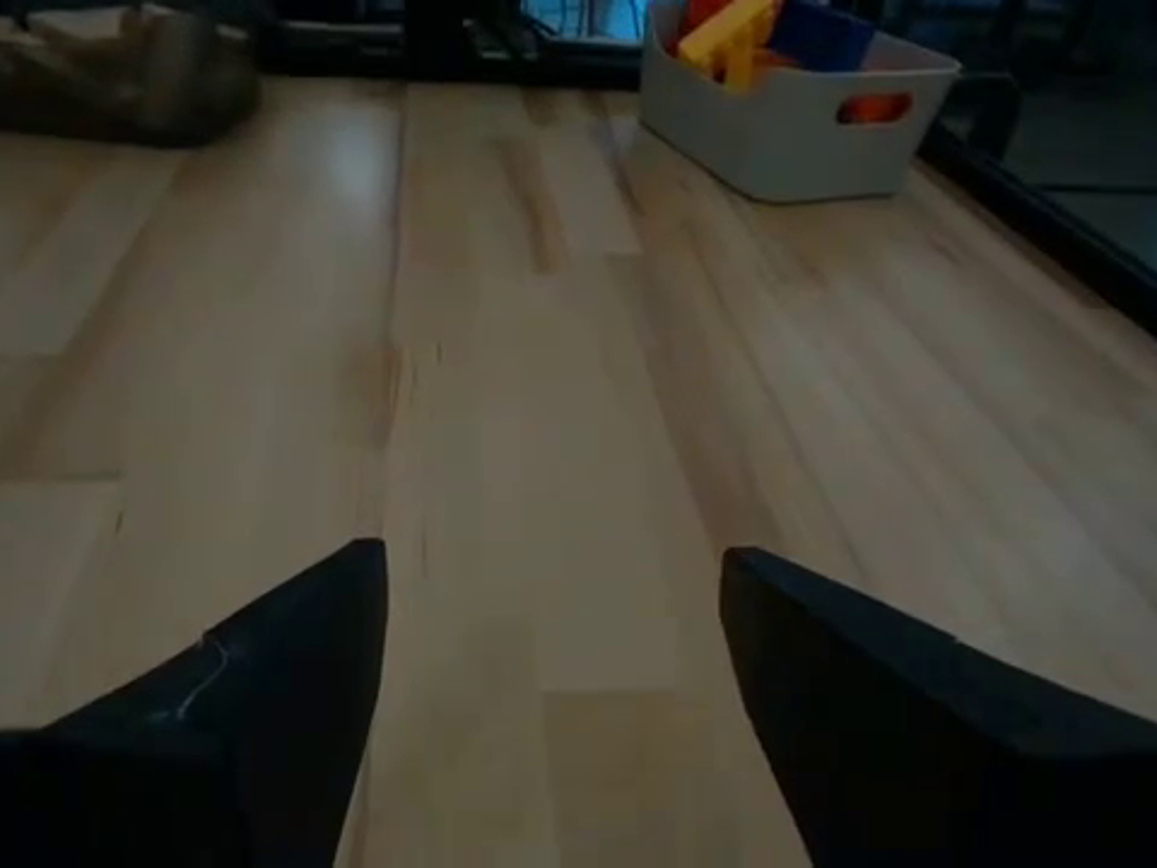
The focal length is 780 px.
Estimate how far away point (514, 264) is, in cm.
41.6
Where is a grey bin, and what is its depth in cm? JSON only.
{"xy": [767, 141], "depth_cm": 47.6}
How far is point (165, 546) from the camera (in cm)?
25.2
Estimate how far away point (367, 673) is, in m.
0.10
